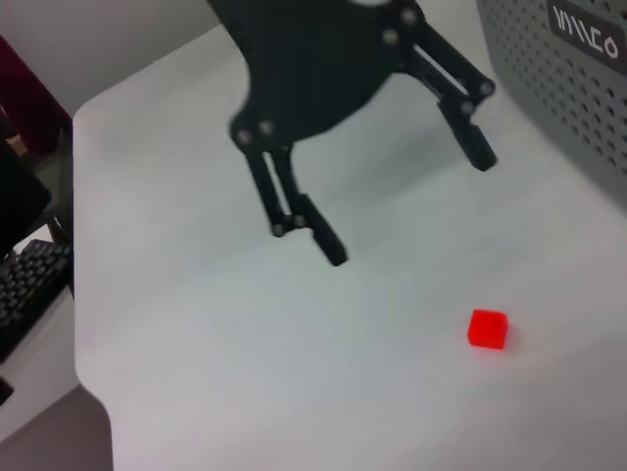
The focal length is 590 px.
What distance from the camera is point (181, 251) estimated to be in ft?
1.41

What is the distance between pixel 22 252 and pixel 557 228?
77.0 centimetres

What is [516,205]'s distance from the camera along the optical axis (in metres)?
0.34

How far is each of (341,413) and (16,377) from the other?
0.58m

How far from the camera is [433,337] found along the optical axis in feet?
1.00

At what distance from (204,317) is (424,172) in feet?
0.56

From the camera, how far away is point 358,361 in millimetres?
313

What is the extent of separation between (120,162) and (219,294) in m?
0.23

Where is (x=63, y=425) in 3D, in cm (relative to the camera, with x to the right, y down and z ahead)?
(-27.7, 20.2, 64.7)

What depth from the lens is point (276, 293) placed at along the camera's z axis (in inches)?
14.41

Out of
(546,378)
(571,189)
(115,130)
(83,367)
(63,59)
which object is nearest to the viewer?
(546,378)

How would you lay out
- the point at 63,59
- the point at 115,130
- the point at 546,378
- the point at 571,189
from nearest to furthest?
the point at 546,378 → the point at 571,189 → the point at 115,130 → the point at 63,59

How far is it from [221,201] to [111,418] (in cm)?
17.1

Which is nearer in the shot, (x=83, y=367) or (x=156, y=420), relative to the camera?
(x=156, y=420)

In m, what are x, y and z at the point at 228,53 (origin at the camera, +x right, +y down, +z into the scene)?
(-0.092, -0.187, 0.604)

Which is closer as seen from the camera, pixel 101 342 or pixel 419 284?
pixel 419 284

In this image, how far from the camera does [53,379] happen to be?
0.70 meters

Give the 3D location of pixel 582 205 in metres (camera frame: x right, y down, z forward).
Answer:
(0.140, -0.017, 0.320)

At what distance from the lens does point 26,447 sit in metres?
0.65

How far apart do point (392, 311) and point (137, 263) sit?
21.0cm

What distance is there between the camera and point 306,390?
12.37 inches

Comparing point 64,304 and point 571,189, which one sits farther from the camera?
point 64,304

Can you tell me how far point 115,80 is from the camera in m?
0.73
